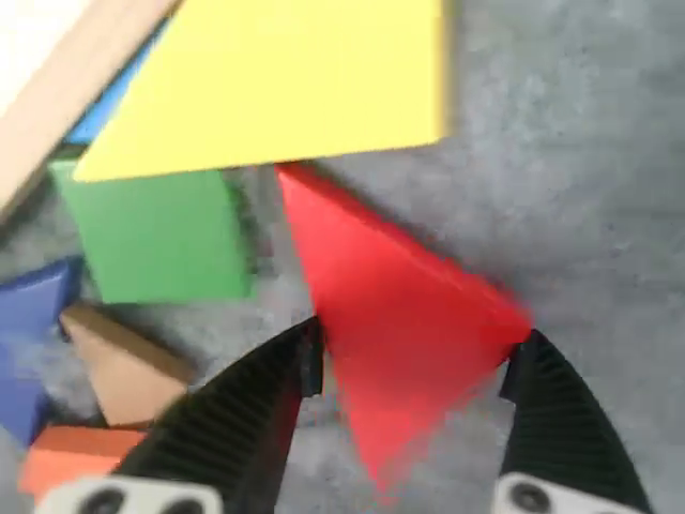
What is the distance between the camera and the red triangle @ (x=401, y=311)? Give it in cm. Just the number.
10.9

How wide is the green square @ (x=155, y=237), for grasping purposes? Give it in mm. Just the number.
36

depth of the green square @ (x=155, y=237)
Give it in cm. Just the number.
10.7

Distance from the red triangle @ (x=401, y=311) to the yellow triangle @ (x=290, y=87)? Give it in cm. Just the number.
5.3

